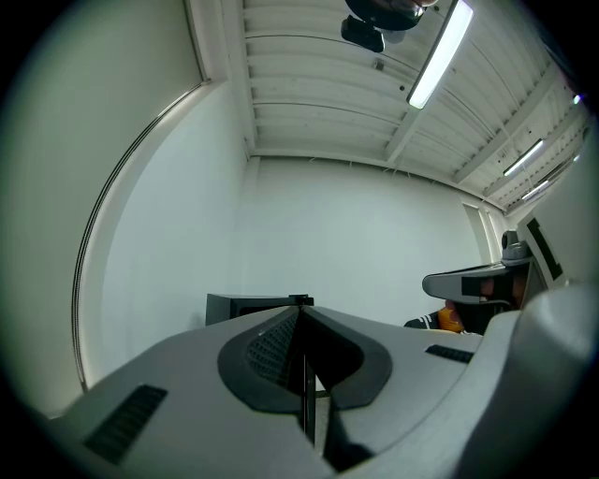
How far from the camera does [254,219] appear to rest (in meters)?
1.603

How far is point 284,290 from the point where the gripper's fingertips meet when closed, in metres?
1.377

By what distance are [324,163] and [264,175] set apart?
0.926m

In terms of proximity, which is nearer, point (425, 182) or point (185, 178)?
point (185, 178)

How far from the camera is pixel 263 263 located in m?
1.456

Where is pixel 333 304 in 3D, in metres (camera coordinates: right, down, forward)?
(0.356, 0.700, 1.387)

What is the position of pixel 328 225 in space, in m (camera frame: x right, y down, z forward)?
(0.349, -0.150, 1.670)

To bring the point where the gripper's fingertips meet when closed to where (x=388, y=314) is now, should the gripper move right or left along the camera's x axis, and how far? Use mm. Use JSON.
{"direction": "right", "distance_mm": 1042}

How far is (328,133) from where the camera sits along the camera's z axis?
5.692 feet

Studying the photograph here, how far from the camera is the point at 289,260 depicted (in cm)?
149.4

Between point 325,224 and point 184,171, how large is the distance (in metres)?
1.435

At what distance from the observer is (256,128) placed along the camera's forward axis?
163.3 cm

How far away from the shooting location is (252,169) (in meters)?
1.790

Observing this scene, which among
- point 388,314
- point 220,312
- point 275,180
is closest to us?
point 220,312

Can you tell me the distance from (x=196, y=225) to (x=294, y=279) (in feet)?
3.353

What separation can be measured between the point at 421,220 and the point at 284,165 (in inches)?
91.98

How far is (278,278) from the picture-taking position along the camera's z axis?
1.423 m

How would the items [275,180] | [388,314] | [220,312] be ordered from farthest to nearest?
[275,180] → [388,314] → [220,312]

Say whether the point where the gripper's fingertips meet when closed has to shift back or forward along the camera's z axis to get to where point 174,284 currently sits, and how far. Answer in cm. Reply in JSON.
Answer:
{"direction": "forward", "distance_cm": 49.6}

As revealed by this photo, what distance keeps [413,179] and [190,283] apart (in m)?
3.498

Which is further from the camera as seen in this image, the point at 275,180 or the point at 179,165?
the point at 275,180

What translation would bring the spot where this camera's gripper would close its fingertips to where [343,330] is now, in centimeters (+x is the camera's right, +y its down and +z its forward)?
(1.6, -0.2, -4.1)

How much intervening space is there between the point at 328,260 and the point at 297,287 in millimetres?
448

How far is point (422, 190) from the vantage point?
2.095 m

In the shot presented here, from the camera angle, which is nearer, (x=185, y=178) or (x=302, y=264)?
(x=185, y=178)

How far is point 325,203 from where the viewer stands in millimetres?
1764

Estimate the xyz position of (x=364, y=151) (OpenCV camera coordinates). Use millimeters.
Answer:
(1039, -1408, 1944)
